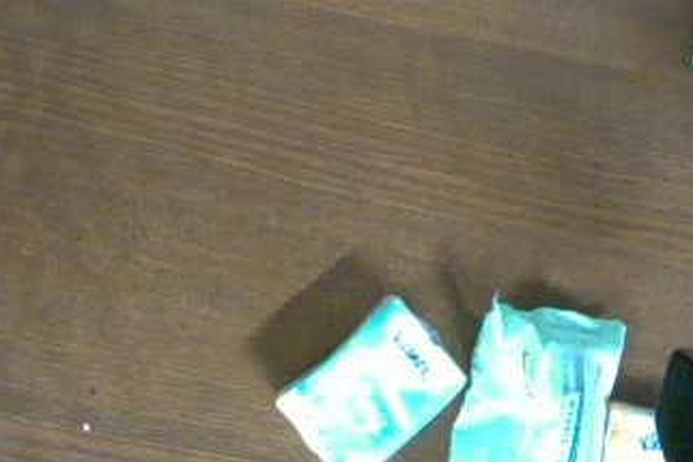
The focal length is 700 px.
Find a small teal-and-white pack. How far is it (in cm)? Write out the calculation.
Location: (369, 396)
Endpoints: (310, 448), (436, 334)
Apparent size = √((436 − 310)² + (448 − 334)²) = 170 px
True size ≈ 7.7 cm
Depth = focal length × true size / apparent size = 700 × 7.7 / 170 = 31.7 cm
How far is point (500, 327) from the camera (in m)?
0.322
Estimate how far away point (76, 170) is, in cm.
37.3
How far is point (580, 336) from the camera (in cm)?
33.3
